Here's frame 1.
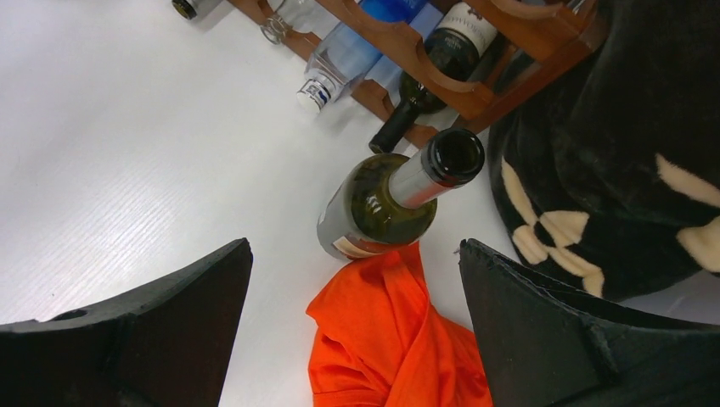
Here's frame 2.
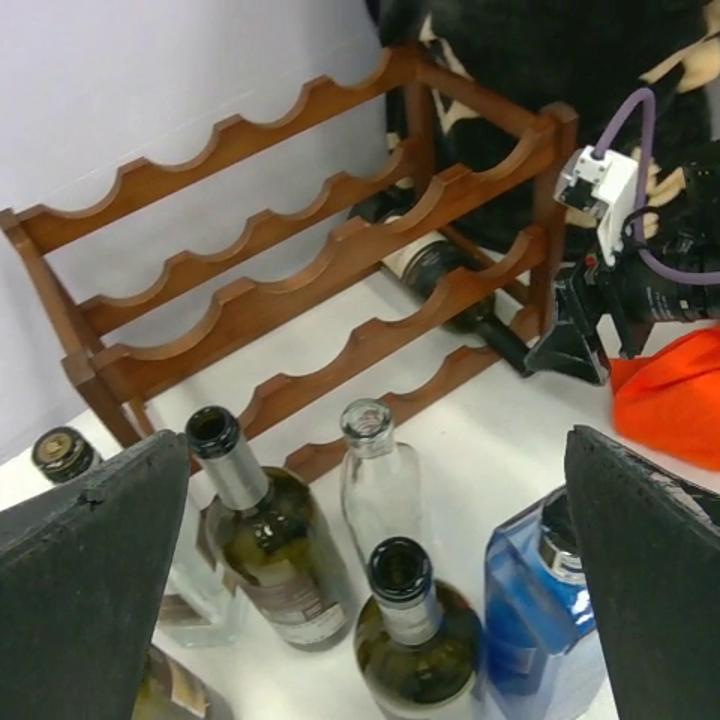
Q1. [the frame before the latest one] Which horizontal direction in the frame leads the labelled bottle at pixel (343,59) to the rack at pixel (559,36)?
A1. right

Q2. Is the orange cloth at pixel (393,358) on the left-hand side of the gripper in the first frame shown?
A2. no

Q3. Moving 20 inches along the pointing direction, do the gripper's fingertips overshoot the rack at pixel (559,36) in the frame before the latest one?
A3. yes

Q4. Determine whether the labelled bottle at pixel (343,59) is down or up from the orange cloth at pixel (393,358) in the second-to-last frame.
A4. up

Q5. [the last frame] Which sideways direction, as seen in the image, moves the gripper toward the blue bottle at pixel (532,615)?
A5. right

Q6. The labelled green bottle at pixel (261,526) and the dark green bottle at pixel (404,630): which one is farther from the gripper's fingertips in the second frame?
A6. the labelled green bottle

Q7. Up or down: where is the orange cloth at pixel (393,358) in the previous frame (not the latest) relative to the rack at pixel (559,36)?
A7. down

